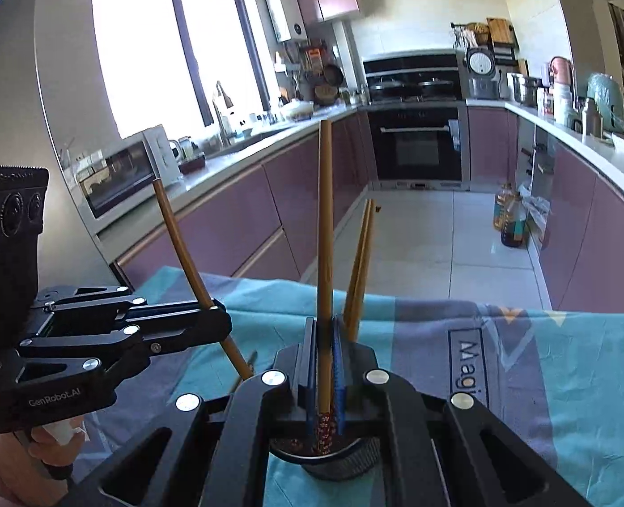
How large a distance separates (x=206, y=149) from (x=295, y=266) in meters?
0.818

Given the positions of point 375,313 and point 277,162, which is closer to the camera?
point 375,313

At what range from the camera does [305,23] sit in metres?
1.881

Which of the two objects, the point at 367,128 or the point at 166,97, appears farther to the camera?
the point at 367,128

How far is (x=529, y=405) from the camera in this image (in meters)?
0.163

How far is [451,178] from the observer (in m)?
2.004

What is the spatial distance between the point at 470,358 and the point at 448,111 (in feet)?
6.809

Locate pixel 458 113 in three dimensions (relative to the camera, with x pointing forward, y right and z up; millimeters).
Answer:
(1655, 1092, 1062)

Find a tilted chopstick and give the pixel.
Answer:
(178, 240)

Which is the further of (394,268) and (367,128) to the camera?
(367,128)

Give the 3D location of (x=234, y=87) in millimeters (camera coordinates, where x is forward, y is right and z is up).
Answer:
(1757, -598, 1263)

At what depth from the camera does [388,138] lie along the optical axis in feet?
6.740

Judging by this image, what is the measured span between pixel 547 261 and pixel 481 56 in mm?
1793

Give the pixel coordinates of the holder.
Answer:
(342, 463)

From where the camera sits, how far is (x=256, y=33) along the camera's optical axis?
1.695 meters

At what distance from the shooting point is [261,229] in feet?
3.691

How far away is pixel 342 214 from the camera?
1919 mm

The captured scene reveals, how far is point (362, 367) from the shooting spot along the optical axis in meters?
0.084

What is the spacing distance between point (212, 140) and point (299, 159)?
1.704 feet
